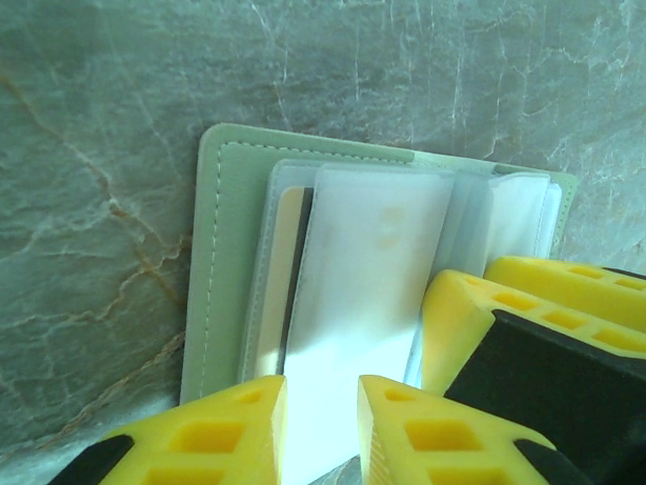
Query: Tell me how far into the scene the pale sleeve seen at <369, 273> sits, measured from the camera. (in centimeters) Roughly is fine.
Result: 11 cm
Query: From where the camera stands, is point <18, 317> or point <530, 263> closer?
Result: point <18, 317>
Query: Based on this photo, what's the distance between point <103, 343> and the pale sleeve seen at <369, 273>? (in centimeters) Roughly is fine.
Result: 7 cm
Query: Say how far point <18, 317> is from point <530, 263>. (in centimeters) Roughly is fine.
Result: 14 cm
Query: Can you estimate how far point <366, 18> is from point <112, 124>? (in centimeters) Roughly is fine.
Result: 6 cm
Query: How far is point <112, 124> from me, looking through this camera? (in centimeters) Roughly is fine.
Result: 7 cm
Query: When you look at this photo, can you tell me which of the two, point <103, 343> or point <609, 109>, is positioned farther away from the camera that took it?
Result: point <609, 109>
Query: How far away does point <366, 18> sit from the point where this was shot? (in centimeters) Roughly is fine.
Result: 9 cm
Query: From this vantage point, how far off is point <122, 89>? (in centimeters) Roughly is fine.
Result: 7 cm
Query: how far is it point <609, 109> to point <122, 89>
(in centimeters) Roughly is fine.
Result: 20 cm
